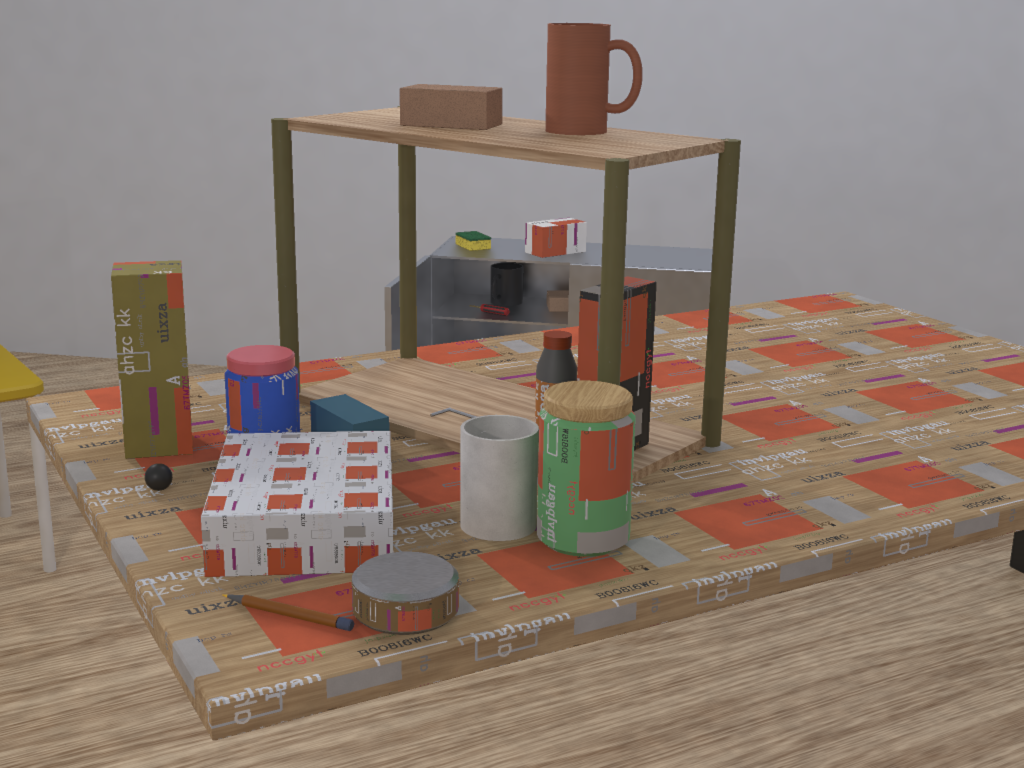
- viewer distance to pixel (882, 3) (m): 3.9
- pixel (22, 283) to the can at (405, 593) dist (m): 4.1
- camera-to-box at (298, 504) distance (m): 1.1
